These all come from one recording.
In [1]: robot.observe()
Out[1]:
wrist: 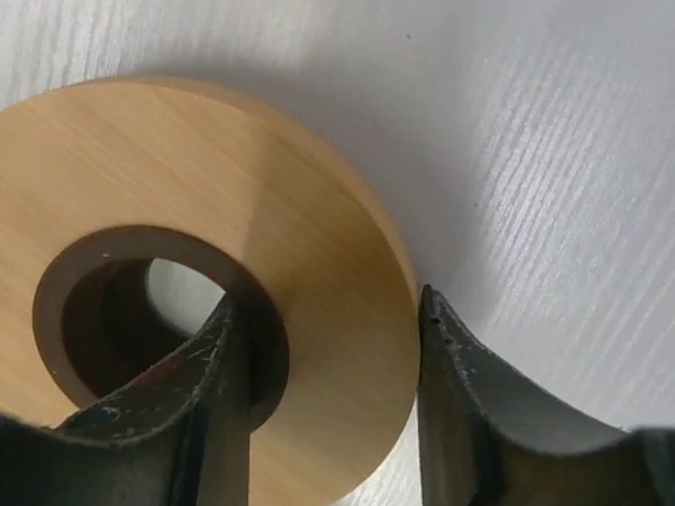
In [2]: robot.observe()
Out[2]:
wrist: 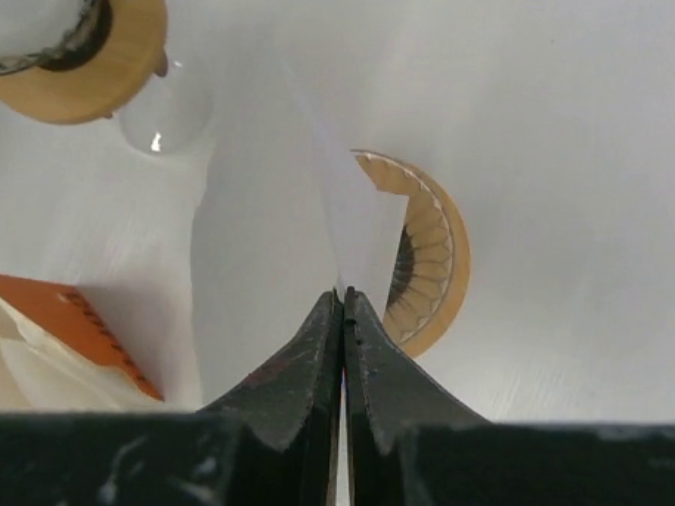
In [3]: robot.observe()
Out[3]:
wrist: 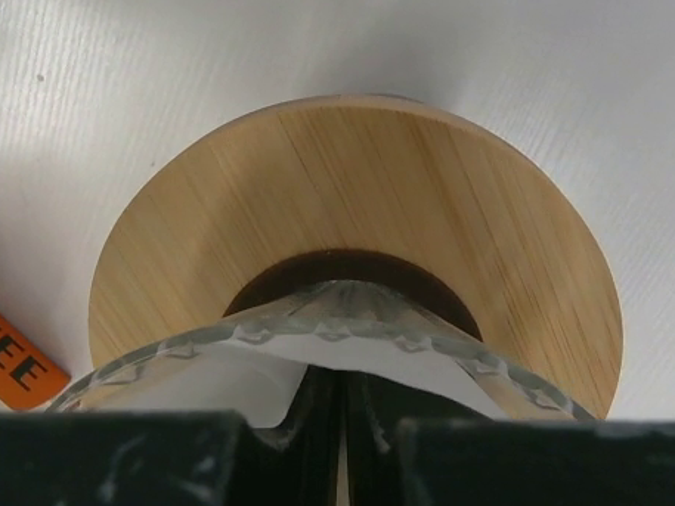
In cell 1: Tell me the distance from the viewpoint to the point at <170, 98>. around 0.108 metres
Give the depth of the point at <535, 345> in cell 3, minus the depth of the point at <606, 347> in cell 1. -0.026 metres
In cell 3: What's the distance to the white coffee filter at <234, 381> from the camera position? around 0.082 metres
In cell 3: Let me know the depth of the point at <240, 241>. around 0.120 metres
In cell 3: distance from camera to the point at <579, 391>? around 0.128 metres
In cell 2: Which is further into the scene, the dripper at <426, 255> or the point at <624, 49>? the point at <624, 49>
